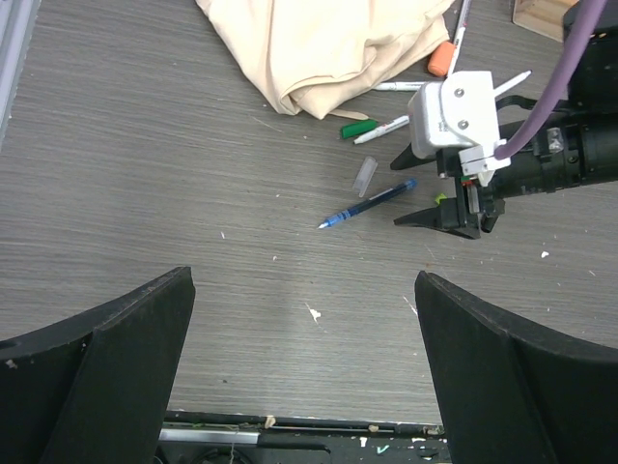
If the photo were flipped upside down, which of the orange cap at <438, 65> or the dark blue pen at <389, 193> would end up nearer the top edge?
The dark blue pen.
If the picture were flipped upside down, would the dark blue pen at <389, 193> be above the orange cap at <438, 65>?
Yes.
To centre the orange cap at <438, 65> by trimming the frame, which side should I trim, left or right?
Left.
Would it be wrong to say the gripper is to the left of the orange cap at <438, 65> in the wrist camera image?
No.
